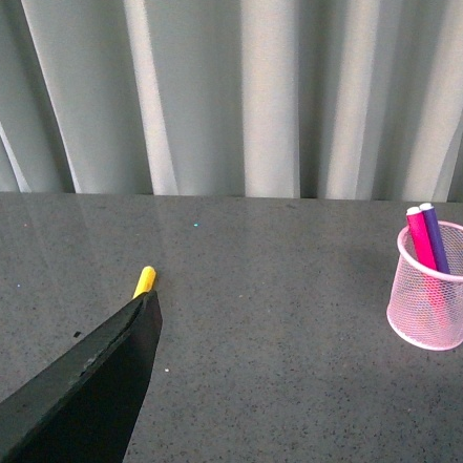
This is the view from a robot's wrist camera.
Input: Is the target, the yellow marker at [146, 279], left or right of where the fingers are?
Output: left
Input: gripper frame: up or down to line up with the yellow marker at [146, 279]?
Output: down
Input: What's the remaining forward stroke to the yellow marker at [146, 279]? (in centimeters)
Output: 29.2
